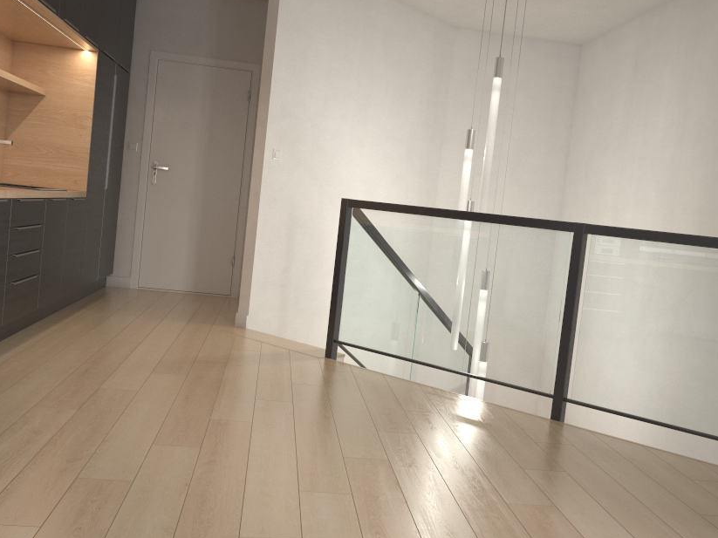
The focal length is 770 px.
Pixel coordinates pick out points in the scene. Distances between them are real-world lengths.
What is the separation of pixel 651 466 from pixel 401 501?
4.24 ft

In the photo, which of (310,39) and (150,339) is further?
(310,39)

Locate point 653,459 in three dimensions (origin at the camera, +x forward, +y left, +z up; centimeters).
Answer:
(339, -130, -84)

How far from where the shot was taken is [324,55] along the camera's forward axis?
5.83 meters

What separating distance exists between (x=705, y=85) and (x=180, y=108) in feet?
14.2

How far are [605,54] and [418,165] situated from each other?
1.89m

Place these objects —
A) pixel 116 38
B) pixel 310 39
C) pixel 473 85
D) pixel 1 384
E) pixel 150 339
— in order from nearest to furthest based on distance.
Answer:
pixel 1 384, pixel 150 339, pixel 310 39, pixel 116 38, pixel 473 85

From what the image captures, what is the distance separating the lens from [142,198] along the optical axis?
22.9 ft

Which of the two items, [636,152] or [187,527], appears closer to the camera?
[187,527]

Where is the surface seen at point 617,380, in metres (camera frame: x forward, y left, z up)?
(3.72, -1.25, -0.54)

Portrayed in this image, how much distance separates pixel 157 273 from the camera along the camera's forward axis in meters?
7.06

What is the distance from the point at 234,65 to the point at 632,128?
347cm

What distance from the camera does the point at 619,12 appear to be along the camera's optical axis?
6.04m

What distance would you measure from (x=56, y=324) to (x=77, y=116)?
1.63 m

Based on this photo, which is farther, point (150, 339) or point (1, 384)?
point (150, 339)

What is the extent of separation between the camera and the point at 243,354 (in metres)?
4.69

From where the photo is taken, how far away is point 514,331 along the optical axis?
407cm

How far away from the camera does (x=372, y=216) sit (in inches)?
183

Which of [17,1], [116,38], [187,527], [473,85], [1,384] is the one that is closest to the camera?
[187,527]

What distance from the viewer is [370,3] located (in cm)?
615

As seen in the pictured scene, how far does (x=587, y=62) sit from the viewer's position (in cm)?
707

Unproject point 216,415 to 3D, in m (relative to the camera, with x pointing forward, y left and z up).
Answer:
(3.38, 0.62, -0.63)

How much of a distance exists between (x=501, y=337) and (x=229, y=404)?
1480mm
